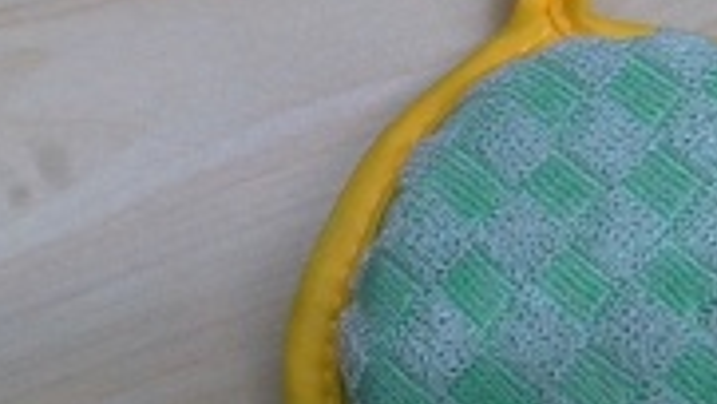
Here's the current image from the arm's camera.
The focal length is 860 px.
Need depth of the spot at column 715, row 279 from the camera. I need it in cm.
The spot at column 715, row 279 sits 15.4 cm from the camera.
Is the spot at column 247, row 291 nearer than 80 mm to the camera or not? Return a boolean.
false
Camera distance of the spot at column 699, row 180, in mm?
The distance between the lens and the spot at column 699, row 180 is 159 mm.
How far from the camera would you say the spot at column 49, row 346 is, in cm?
Looking through the camera, the spot at column 49, row 346 is about 16.0 cm away.
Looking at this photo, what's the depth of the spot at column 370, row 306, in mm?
Relative to the camera, the spot at column 370, row 306 sits at a depth of 153 mm.
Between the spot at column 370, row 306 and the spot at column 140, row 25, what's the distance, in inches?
The straight-line distance between the spot at column 370, row 306 and the spot at column 140, row 25 is 3.1 in.
